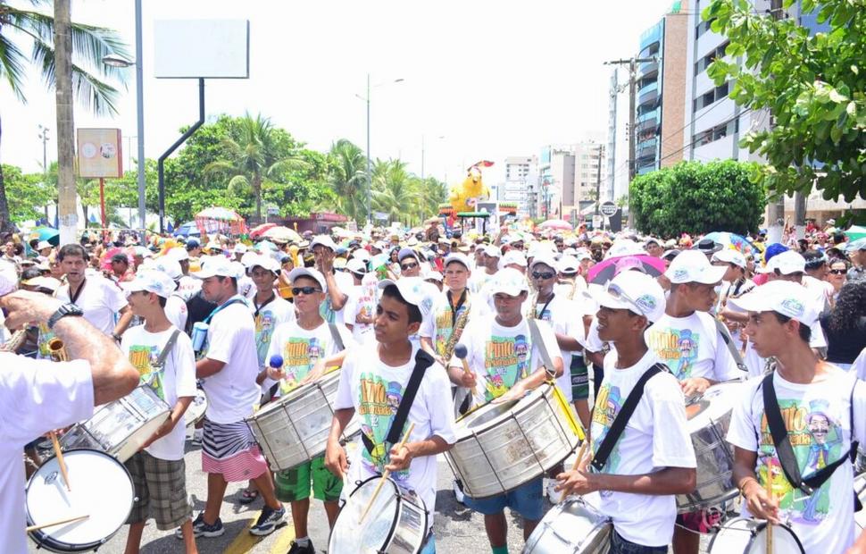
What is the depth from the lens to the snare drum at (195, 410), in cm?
534.8
